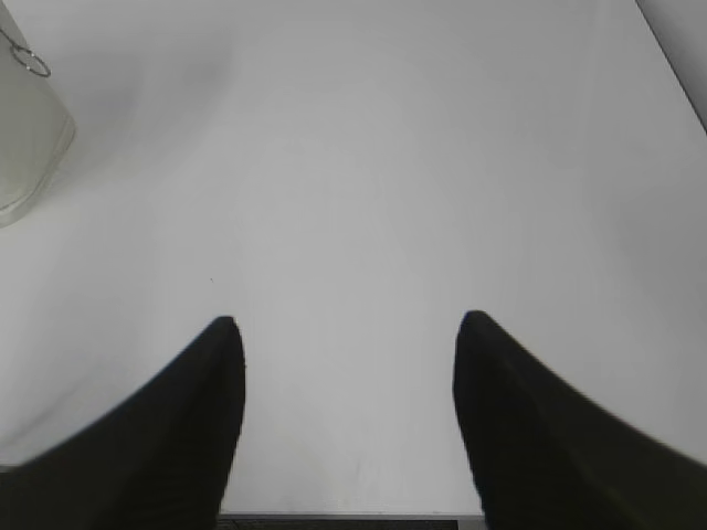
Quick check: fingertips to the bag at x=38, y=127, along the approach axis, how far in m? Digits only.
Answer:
0.306
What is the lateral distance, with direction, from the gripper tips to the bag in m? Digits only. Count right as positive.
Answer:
-0.223
